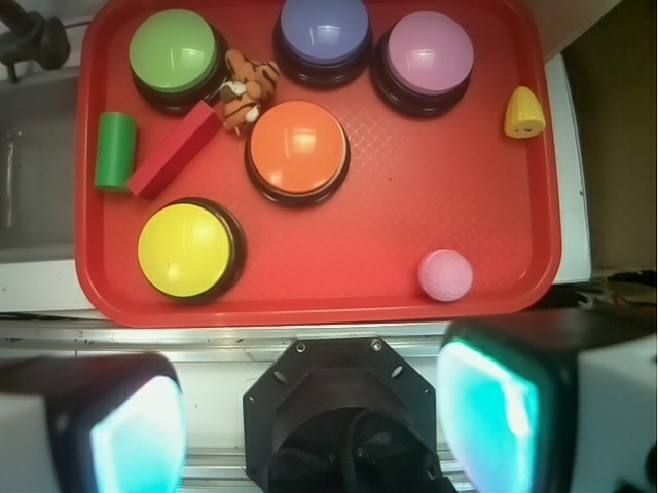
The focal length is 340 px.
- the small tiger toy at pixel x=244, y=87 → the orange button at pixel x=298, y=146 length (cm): 6.4
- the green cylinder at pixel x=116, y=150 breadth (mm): 27
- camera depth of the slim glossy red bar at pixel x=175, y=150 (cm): 25.7
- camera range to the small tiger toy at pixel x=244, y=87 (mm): 258
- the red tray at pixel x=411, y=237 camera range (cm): 28.7
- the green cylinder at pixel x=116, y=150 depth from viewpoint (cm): 25.8
